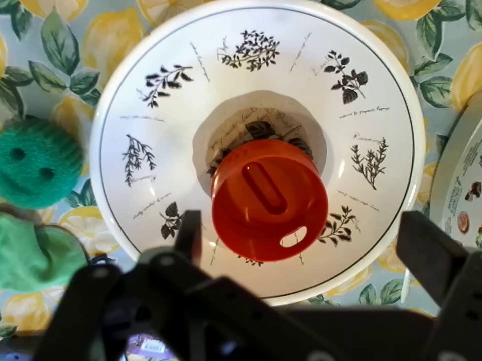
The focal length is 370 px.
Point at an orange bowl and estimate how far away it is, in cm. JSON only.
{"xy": [256, 230], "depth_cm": 43.1}
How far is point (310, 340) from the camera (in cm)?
7.4
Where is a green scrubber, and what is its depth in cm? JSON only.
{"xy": [31, 162], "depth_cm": 39.3}
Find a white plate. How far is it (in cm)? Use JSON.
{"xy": [414, 135], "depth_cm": 35.4}
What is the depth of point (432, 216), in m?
0.443
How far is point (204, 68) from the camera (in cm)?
37.4
